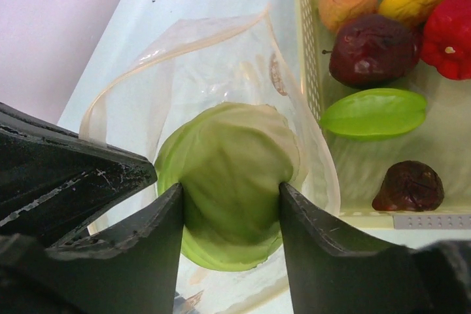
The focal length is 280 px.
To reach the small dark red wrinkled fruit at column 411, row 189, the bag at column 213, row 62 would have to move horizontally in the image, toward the right.
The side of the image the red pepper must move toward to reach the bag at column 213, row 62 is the left.
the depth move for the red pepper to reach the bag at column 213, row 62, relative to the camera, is farther
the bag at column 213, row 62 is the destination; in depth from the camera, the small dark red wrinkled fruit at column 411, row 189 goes farther
